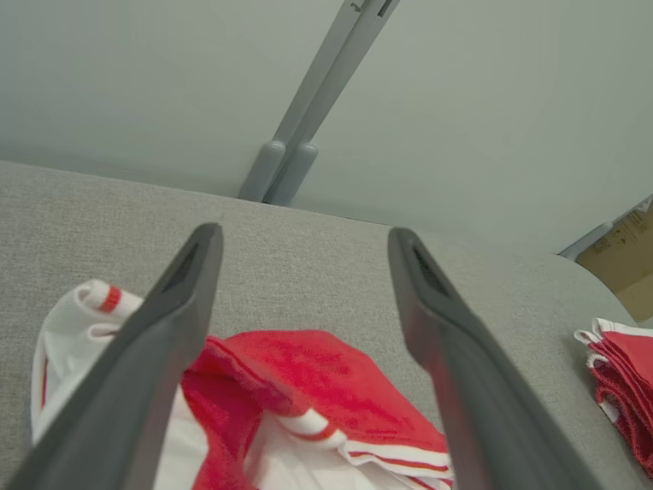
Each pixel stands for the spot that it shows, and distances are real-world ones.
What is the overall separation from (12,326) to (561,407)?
0.389 m

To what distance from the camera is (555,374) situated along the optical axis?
377 mm

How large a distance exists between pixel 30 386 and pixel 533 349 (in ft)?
1.228

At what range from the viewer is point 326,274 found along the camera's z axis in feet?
1.048

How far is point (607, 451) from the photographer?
351 millimetres

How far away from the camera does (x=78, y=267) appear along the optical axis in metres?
0.228

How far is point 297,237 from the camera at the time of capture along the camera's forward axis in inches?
13.02

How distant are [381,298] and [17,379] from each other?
0.776 feet

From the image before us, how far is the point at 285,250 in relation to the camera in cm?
31.5

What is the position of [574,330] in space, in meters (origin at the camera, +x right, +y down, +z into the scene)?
(0.244, 0.084, 0.436)

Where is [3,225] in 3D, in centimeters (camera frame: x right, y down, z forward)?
(-18.4, -1.1, 22.2)

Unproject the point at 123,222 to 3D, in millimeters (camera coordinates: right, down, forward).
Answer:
(-132, -14, 264)

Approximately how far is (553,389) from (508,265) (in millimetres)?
132

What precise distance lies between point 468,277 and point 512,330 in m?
0.058

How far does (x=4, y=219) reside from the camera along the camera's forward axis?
224mm

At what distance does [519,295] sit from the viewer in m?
0.424

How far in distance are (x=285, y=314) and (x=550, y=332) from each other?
272 millimetres

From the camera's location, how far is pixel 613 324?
400mm
